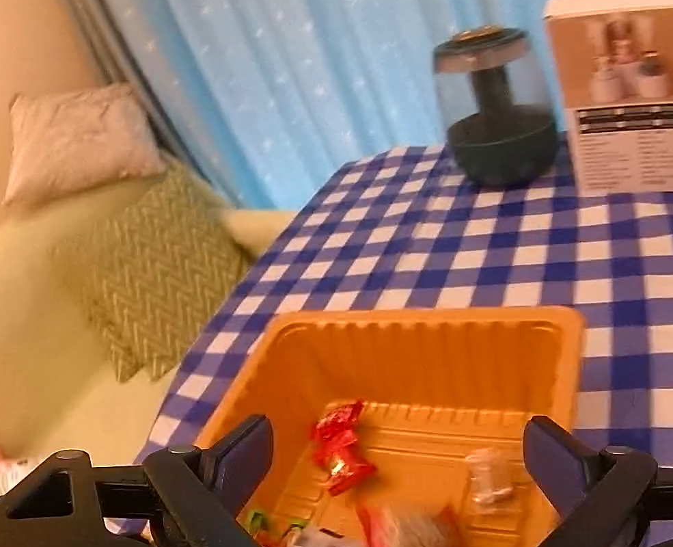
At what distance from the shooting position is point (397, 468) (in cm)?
29.9

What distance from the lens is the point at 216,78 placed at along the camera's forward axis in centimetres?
115.6

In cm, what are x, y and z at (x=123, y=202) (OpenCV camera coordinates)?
(-54.1, -18.3, 120.8)

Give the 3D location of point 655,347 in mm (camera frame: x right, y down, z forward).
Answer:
(206, 46, 283)

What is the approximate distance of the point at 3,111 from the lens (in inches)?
48.63

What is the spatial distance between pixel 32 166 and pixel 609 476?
4.468 ft

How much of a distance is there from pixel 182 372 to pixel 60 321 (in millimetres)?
865

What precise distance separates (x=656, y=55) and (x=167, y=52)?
1.183 meters

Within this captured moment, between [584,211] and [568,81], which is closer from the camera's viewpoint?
[568,81]

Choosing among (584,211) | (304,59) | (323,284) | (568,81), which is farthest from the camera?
(304,59)

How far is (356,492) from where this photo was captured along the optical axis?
0.295 meters

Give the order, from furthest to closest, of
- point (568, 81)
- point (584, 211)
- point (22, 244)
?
point (22, 244)
point (584, 211)
point (568, 81)

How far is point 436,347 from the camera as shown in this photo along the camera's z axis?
0.304 m

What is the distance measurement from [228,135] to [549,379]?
1214 mm

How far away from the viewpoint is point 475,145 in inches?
20.11

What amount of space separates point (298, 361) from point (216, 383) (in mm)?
121

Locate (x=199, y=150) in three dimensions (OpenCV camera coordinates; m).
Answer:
(-0.386, -0.342, 1.370)

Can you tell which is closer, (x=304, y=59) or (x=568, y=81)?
(x=568, y=81)

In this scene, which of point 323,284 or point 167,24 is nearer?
point 323,284

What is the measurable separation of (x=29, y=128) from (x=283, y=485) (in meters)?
1.306

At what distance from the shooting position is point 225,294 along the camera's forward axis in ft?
3.936

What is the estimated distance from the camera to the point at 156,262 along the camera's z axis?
1.142m

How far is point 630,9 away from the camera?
33.3cm
